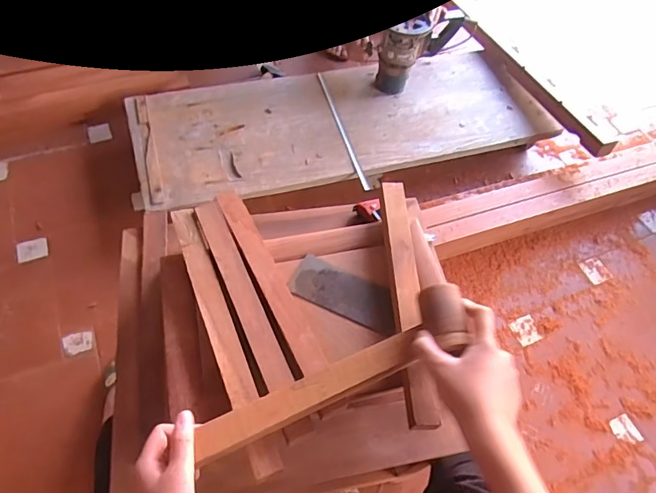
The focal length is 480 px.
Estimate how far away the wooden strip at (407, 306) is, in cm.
61.6
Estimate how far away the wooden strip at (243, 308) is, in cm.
58.7
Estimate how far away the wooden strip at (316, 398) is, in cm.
50.2
